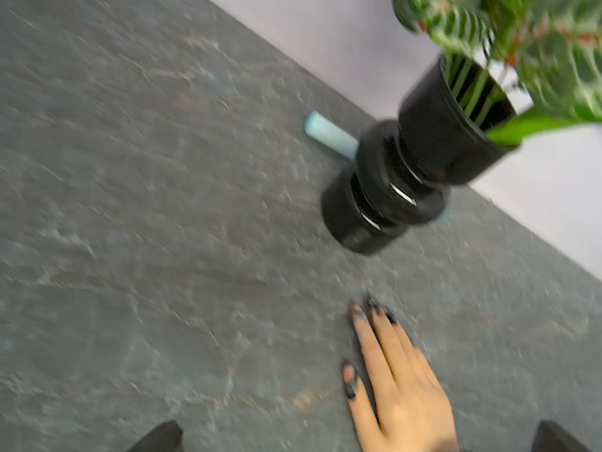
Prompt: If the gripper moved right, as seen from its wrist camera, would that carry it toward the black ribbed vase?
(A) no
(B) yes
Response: B

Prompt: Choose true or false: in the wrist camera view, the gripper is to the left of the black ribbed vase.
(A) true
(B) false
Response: A

